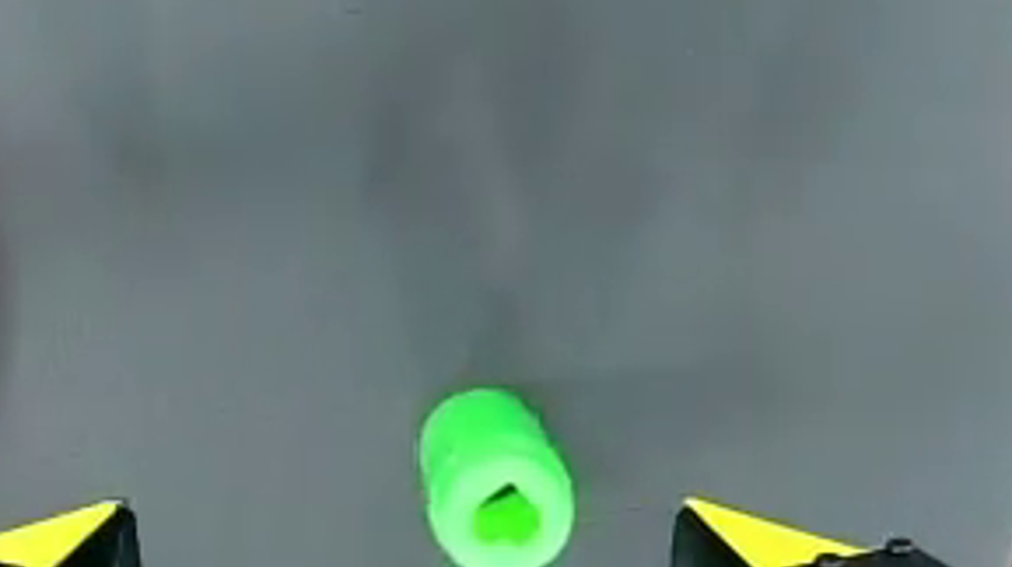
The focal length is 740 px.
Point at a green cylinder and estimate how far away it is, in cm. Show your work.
Location: (498, 488)
Opposite edges: (424, 495), (566, 472)
Apparent size = sqrt((566 - 424)^2 + (495 - 472)^2) = 144 px
Physical size: about 2.4 cm
Distance = focal length * physical size / apparent size = 740 * 2.4 / 144 = 12.3 cm
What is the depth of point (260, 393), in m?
0.17
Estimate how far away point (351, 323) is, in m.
0.17
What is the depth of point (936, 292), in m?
0.17
